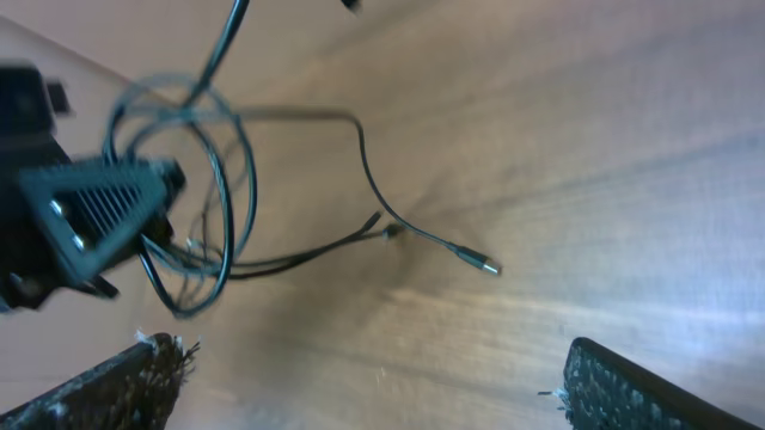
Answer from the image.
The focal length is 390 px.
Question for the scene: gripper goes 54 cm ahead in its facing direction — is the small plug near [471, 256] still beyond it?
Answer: No
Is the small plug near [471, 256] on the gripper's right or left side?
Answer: Right
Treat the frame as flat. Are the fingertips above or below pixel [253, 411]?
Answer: Above
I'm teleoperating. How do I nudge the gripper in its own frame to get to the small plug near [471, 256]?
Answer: Right by 8.5 cm, down by 11.8 cm and forward by 24.5 cm
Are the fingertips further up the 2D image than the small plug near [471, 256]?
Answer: No
